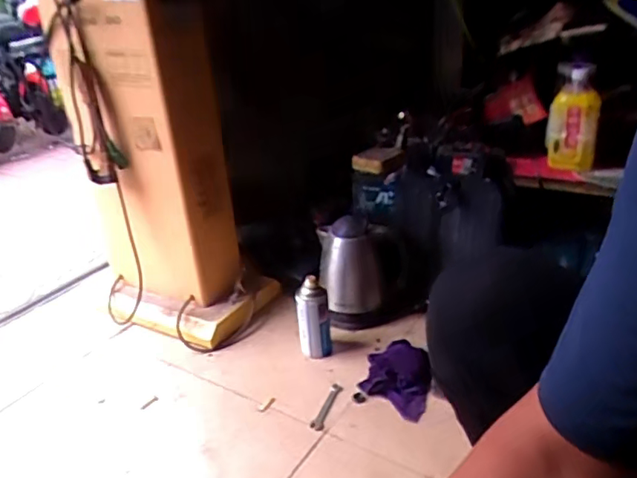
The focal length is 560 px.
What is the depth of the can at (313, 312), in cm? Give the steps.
Opposite edges: (308, 275), (318, 359)
True size parallel to the image plane ≈ 17.0 cm
Apparent size = √((318 - 308)² + (359 - 275)²) = 85 px
Depth = focal length × true size / apparent size = 560 × 17.0 / 85 = 112.0 cm
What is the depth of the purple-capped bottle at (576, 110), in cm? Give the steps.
Opposite edges: (580, 62), (566, 170)
True size parallel to the image plane ≈ 24.2 cm
Apparent size = √((580 - 566)² + (170 - 62)²) = 109 px
Depth = focal length × true size / apparent size = 560 × 24.2 / 109 = 124.3 cm
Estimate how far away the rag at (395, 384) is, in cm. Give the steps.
Opposite edges: (368, 355), (428, 393)
True size parallel to the image plane ≈ 13.4 cm
Apparent size = √((428 - 368)² + (393 - 355)²) = 71 px
Depth = focal length × true size / apparent size = 560 × 13.4 / 71 = 105.7 cm
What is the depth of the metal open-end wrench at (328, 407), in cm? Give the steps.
Opposite edges: (339, 385), (314, 429)
True size parallel to the image plane ≈ 9.3 cm
Apparent size = √((339 - 314)² + (429 - 385)²) = 51 px
Depth = focal length × true size / apparent size = 560 × 9.3 / 51 = 102.1 cm
